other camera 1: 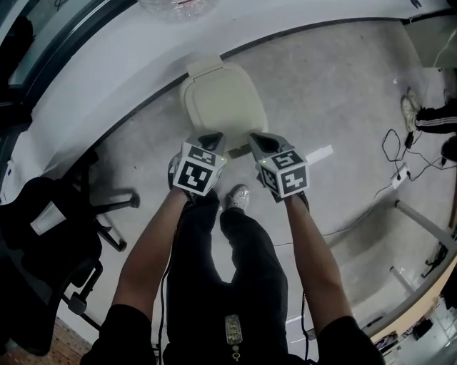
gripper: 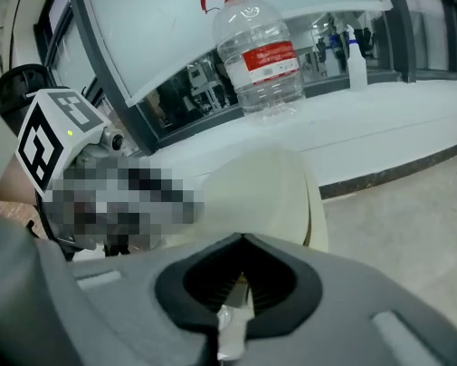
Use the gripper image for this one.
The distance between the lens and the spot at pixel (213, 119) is 27 in.
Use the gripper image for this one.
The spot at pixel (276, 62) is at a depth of 11 in.
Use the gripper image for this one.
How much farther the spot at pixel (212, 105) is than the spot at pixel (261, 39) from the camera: 20 in.
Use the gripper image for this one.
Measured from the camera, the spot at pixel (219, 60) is 22 in away.
